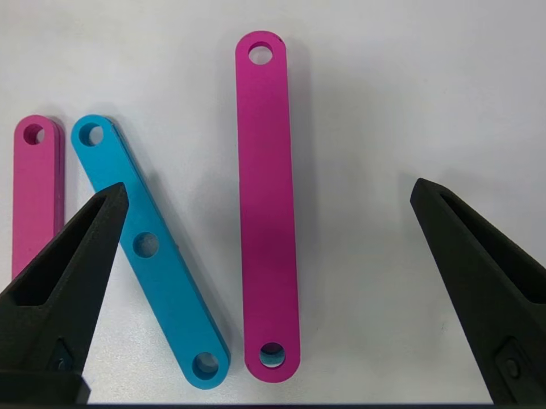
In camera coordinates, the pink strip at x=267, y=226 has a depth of 5 in.
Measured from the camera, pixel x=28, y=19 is 6 in away.
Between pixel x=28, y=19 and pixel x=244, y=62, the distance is 4 in.
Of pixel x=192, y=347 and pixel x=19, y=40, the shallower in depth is pixel x=192, y=347.
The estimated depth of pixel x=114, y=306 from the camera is 6 in.
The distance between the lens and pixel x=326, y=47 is 6 in.
